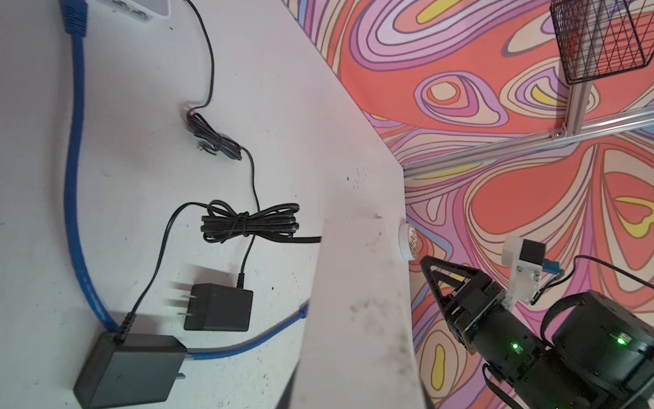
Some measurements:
Operator: What is the distance between the camera and the surface at <434, 355> (centimeters)? Number only.
Robot: 75.5
Operator: What's the depth of the surface at <65, 181> in this frame (centimeters)? Number only.
Robot: 20.7
Operator: How far is the surface at <62, 150> to the surface at <434, 355> (centimeters)? Number only.
Robot: 80.2
Operator: Depth reading at the surface at <143, 23> (centimeters)? Number only.
Robot: 27.5
